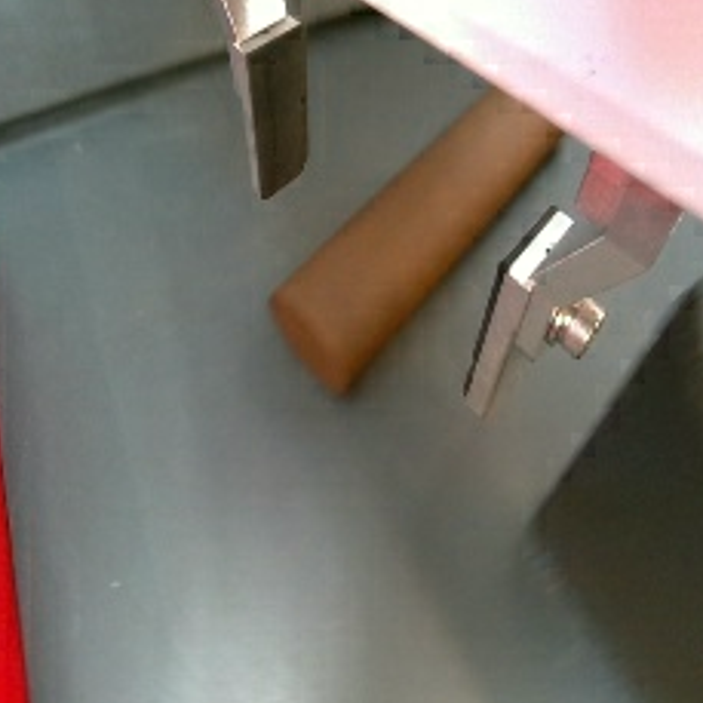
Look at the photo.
camera-to-pixel <247, 237> distance - 0.187 m.
pixel <50, 636> or pixel <508, 72> in front - Pixel <508, 72>.
camera-nearest of pixel <391, 216> and pixel <240, 566> - Pixel <240, 566>.
pixel <465, 403> z-depth - 0.156 m.
pixel <293, 96> depth from viewpoint - 0.149 m.
